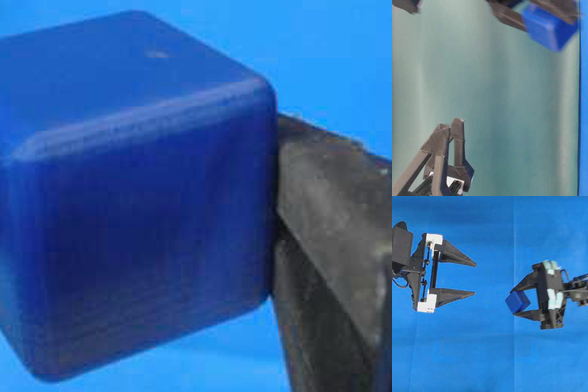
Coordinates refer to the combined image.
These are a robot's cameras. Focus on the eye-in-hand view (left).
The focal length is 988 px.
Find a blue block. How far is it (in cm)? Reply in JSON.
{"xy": [108, 187], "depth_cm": 12.3}
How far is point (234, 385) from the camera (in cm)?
30.0
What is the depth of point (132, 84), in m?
0.131
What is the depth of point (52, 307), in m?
0.125
